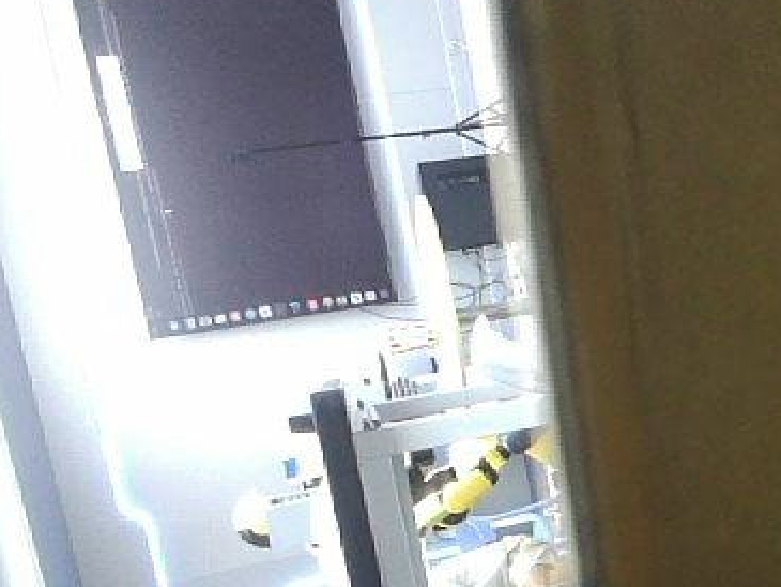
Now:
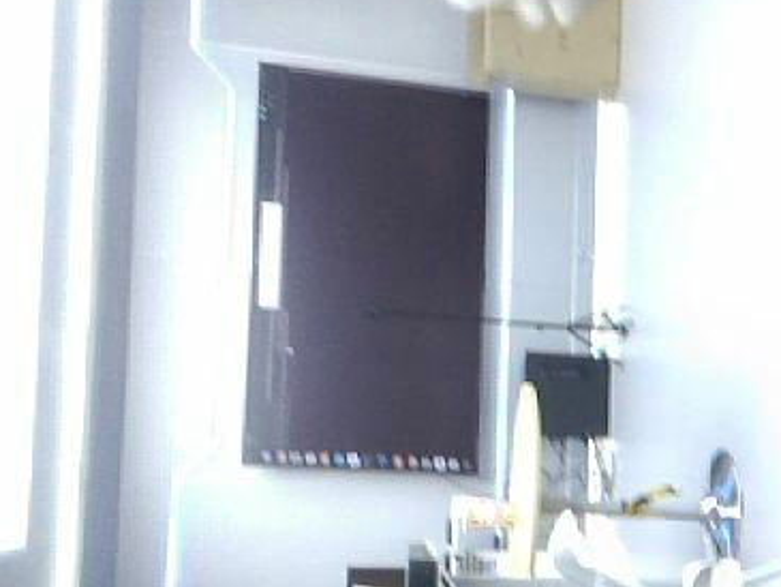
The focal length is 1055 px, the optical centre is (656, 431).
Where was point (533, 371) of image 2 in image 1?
[429, 183]
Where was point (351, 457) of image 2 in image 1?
[263, 309]
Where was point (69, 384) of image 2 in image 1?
out of view
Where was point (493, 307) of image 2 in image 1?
[372, 123]
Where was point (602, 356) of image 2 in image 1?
[499, 154]
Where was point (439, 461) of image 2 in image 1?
[354, 295]
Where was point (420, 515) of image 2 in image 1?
[348, 352]
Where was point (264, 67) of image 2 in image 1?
out of view
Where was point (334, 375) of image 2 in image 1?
[222, 227]
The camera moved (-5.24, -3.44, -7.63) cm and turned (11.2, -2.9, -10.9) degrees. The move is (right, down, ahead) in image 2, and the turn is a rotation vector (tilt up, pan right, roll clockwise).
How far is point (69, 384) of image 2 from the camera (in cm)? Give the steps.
Same point in image 1: out of view, so can't triangulate
Depth by eye ≈ 487.3 cm
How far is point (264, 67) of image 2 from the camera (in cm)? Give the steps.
Same point in image 1: out of view, so can't triangulate
Depth by eye ≈ 549.1 cm
